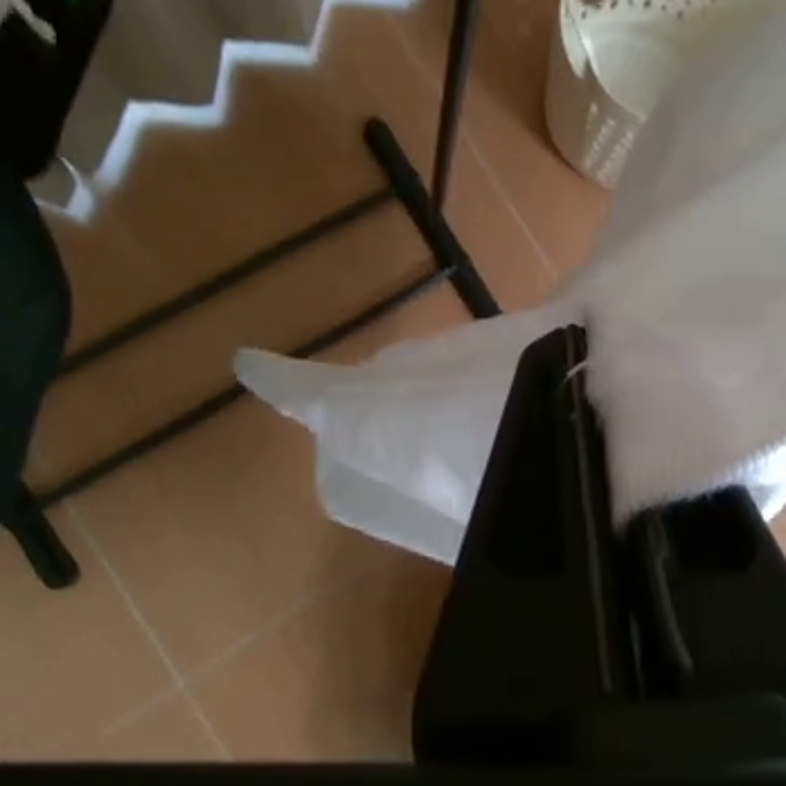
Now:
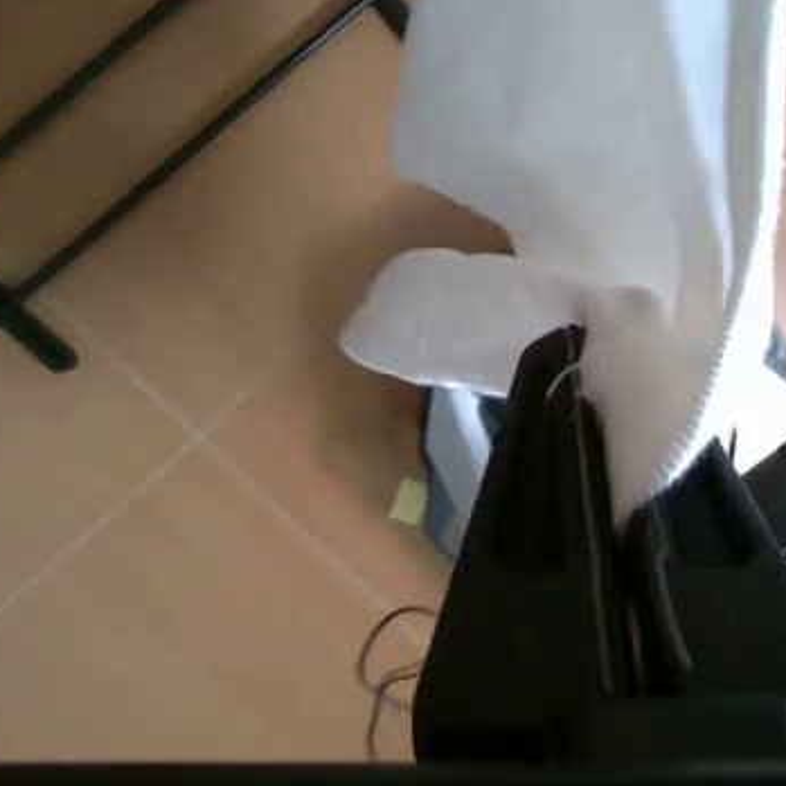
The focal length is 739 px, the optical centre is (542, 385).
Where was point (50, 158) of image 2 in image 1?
[121, 375]
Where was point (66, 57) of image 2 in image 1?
[165, 290]
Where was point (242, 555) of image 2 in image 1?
out of view
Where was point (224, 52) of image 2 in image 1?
[308, 304]
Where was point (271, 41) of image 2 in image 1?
[353, 300]
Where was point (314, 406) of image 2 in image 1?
[316, 663]
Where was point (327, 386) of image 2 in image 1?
[335, 642]
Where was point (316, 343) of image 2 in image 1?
[333, 593]
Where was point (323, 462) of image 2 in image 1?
[311, 732]
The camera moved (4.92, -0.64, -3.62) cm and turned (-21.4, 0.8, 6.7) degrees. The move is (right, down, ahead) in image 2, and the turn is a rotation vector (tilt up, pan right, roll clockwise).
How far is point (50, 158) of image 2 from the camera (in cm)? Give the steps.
In image 1: (121, 375)
Lens distortion: too large to triangulate
Depth by eye ~ 111.1 cm
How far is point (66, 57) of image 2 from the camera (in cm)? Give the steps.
In image 1: (165, 290)
Lens distortion: too large to triangulate
Depth by eye ~ 108.4 cm
